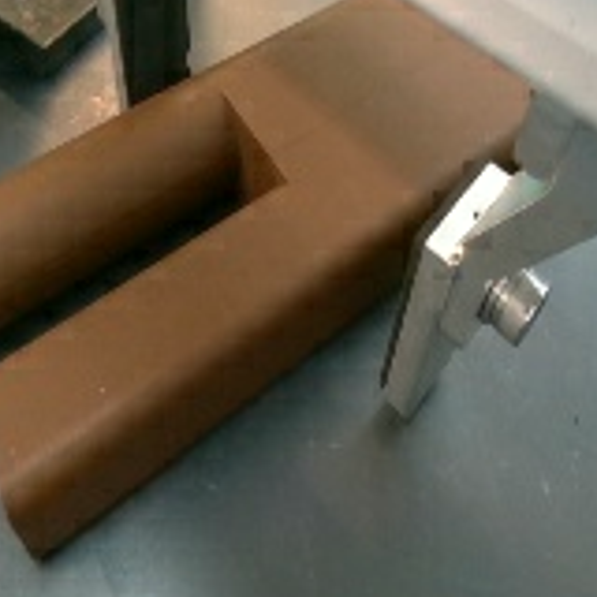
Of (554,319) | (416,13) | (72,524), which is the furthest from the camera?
(416,13)

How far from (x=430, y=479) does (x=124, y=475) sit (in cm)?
6.6

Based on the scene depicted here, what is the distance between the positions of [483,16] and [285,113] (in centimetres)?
7.7

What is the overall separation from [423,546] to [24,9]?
0.545 feet

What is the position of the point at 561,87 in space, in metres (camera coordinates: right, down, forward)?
(0.030, -0.018, 0.069)

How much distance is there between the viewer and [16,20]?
0.177 m

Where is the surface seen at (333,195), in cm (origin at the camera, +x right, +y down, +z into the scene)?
(0.8, -1.7, 13.3)

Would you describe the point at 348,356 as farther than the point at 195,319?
Yes

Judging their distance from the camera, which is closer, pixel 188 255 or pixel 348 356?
pixel 188 255

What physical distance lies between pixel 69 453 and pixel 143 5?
0.292 feet

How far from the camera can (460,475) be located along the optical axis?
0.132 metres

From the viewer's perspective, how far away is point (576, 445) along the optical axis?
0.139m

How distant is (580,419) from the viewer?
142mm

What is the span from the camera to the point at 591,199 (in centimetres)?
8.7

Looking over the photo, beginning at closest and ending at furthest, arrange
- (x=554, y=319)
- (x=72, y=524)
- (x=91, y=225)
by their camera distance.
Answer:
(x=72, y=524) < (x=91, y=225) < (x=554, y=319)

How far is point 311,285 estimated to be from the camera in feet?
0.405

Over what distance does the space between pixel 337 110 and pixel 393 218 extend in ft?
0.090

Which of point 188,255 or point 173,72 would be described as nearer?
point 188,255

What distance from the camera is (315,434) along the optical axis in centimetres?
13.3

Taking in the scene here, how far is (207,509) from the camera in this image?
0.122m

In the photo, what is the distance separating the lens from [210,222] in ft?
0.515

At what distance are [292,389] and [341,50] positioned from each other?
2.95 inches

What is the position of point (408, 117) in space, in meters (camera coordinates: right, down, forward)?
(0.027, -0.033, 0.147)
